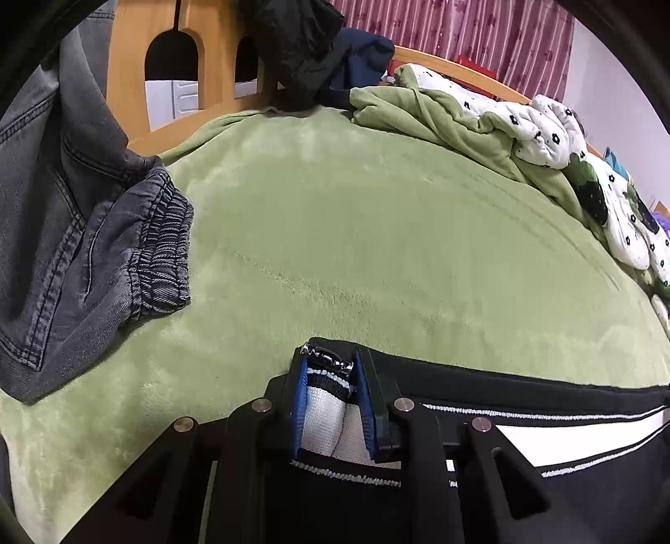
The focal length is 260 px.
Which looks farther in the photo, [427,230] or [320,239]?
[427,230]

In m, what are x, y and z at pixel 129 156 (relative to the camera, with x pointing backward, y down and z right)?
(-0.158, -0.123, -0.185)

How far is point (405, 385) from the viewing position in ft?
0.410

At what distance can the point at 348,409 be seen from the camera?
11.6 centimetres

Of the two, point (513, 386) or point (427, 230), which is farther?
point (427, 230)

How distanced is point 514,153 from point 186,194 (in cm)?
67.5

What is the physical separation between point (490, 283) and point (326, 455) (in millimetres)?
196

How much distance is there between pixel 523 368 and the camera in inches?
5.81

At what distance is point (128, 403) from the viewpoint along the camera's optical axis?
9.9 cm

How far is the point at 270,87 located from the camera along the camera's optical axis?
1.635 feet

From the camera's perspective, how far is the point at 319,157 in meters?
0.324

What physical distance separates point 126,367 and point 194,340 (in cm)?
4.9

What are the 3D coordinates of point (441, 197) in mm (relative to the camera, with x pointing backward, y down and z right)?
(-298, -121, 144)

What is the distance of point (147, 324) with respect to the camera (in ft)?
0.437

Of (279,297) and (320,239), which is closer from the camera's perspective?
(279,297)

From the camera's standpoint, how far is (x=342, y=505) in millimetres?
86

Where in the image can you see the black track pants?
(565, 473)

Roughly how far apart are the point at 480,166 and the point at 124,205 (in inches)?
24.35

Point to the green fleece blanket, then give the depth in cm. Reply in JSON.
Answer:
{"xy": [356, 234], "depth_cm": 21.9}
